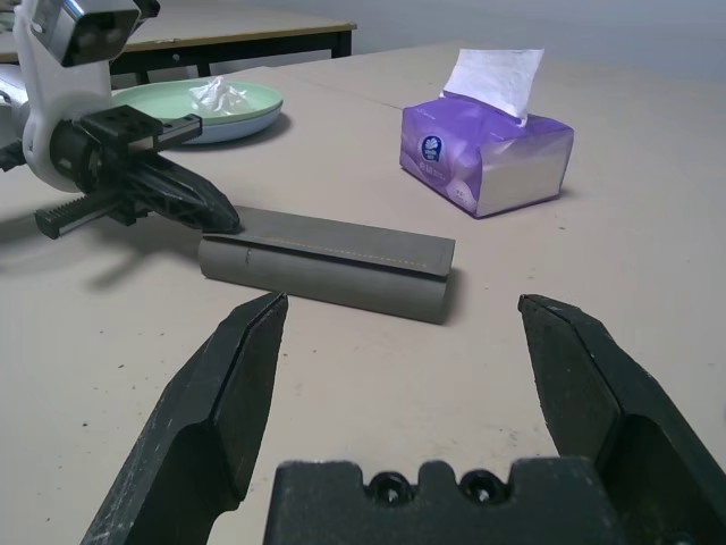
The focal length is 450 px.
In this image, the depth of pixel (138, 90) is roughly 54.3 centimetres.
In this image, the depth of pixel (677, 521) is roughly 6.7 centimetres.
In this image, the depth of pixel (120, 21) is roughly 22.3 centimetres.
